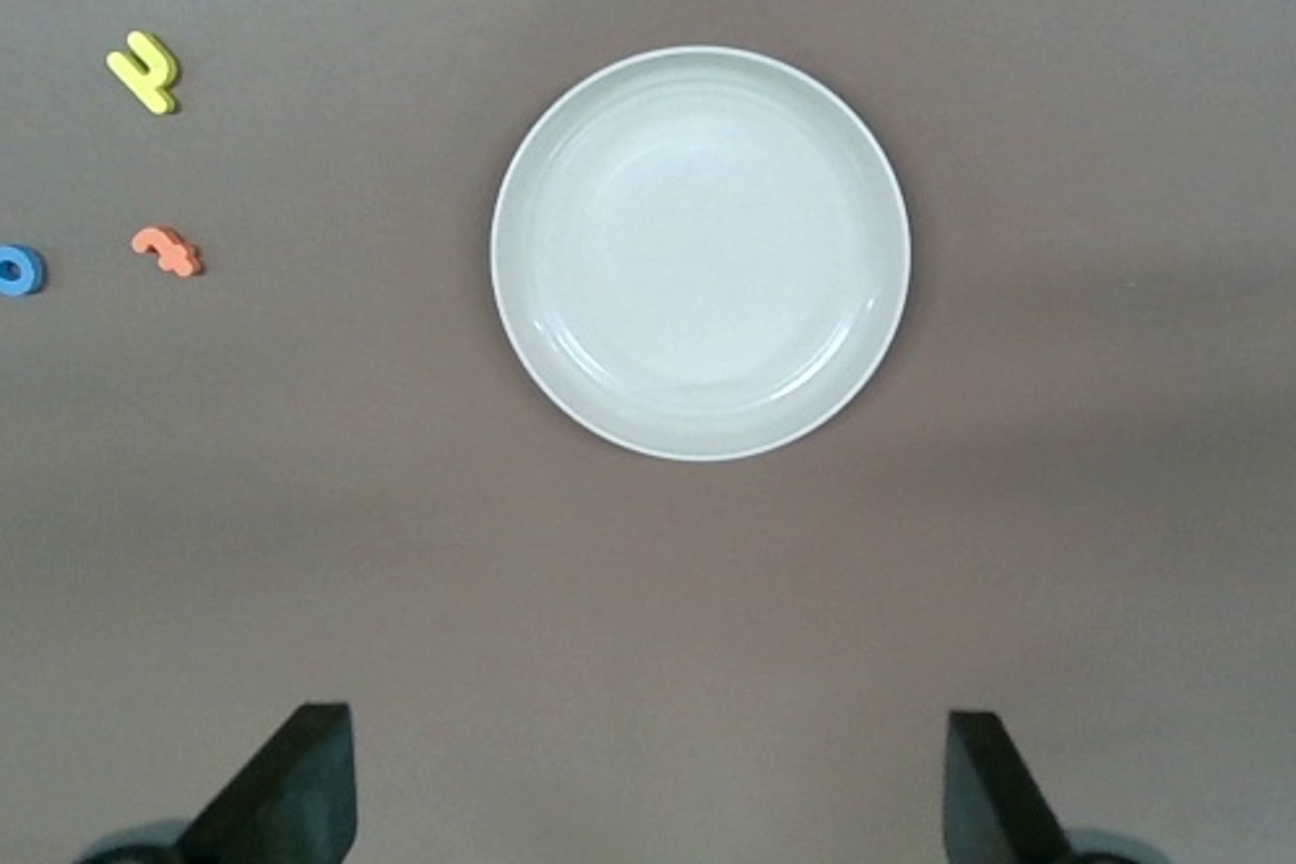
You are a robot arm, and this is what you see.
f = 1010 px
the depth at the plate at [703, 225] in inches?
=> Approximately 19.3 inches.
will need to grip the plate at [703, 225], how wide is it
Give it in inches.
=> About 7.8 inches across.
